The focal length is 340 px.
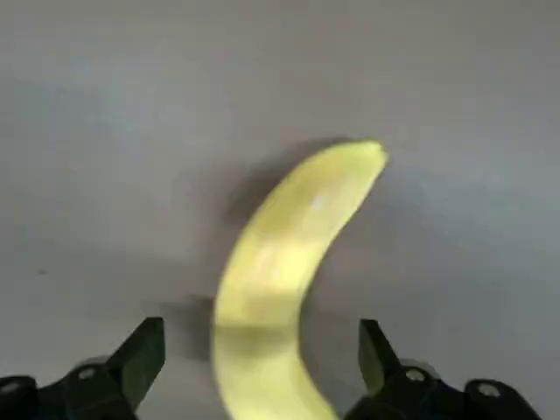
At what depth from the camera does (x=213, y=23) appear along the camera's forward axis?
160 mm

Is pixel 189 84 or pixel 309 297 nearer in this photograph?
pixel 189 84

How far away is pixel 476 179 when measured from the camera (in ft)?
0.589

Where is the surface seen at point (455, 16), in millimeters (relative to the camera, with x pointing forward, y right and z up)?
(167, 86, 99)

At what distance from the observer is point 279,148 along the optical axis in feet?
0.560

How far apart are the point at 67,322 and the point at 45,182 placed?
74mm

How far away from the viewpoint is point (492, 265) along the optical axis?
187 mm

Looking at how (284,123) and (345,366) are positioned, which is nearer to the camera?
(284,123)

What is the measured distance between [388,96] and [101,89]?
0.140 meters

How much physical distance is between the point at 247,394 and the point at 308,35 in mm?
176

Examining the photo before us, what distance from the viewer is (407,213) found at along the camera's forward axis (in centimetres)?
18.0

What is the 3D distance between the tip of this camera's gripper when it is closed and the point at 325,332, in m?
0.047

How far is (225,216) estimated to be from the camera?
0.174 m

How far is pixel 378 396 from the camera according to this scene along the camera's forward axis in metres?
0.082

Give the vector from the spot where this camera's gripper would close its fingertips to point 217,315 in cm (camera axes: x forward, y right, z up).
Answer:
(0.7, -2.3, 0.2)

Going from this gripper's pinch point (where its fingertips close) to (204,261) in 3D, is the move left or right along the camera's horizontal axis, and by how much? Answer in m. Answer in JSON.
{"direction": "left", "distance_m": 0.032}

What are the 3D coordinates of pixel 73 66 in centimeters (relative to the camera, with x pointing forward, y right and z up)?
(15.9, -9.8, 7.0)

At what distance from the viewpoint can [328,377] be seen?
19.1cm

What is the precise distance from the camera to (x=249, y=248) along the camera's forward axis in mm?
158

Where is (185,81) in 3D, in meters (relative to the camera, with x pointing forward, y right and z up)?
(0.163, -0.046, 0.064)

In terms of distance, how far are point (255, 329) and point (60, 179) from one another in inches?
4.74

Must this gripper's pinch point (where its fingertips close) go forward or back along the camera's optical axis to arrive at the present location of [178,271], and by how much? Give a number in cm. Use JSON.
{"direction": "forward", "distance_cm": 2.1}

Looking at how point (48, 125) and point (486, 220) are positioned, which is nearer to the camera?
point (48, 125)

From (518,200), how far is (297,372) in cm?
15.0

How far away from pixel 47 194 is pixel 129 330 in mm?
81
